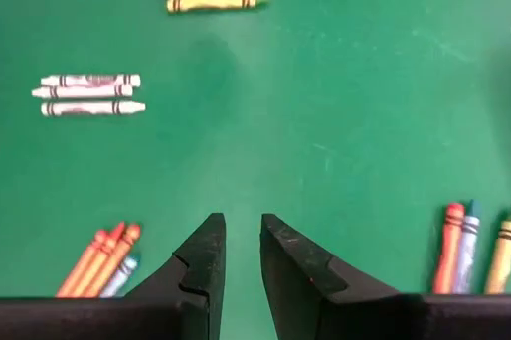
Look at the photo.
Which direction, right or left, would the yellow crayon at (510, 228) need to go to end up on the other side of the white crayon at (96, 108) as seen by the camera?
Left.
If this photo were mirrored by mistake, on which side of the white crayon at (96, 108) would the yellow crayon at (510, 228) appear, right or left?
Left.
If rows were numbered upward starting from the bottom edge, which of the white crayon at (96, 108) or the yellow crayon at (510, 228) would be in a higher-numbered row?
The white crayon.
